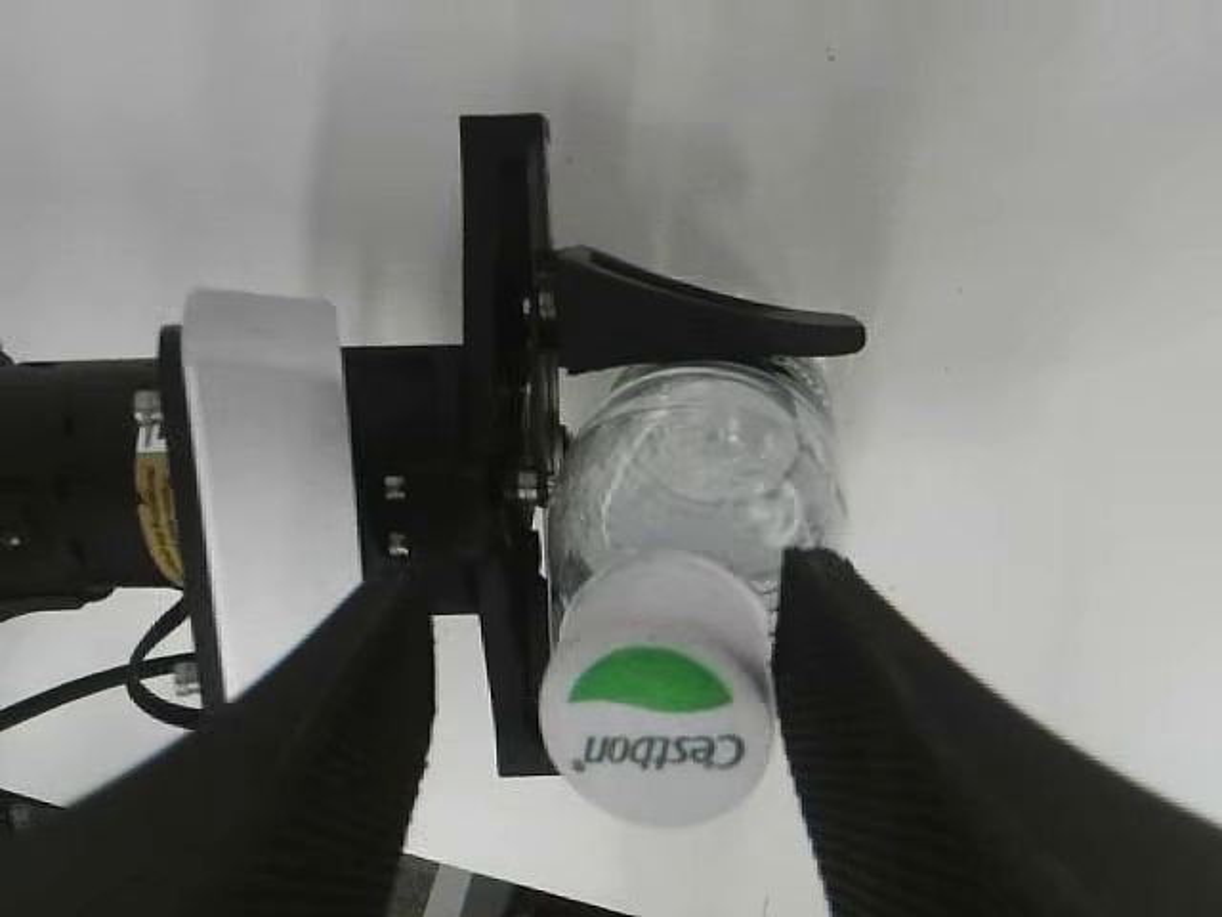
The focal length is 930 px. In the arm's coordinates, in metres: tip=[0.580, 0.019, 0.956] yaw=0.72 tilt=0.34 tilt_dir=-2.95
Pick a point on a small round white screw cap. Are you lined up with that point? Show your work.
Small round white screw cap: at (659, 717)
Spot straight below the gripper: (623, 593)
Gap right in the image ≈ 0.007 m
Gap up in the image ≈ -0.014 m
Image right, in the arm's axes = (cos(yaw), sin(yaw)) = (cos(0.72), sin(0.72)) = (0.752, 0.659)
Image up, in the arm's axes = (-sin(yaw), cos(yaw)) = (-0.659, 0.752)
Move = gap right × image right + gap up × image up = 0.007 × (0.752, 0.659) + (-0.014) × (-0.659, 0.752) = (0.014, -0.006) m
Goal = tip + move = (0.580, 0.019) + (0.014, -0.006) = (0.594, 0.013) m
Distance to move = √(0.014² + (-0.006)²) = 0.015 m
Lined up (within 0.02 m)? 0.015 < 0.02, so yes
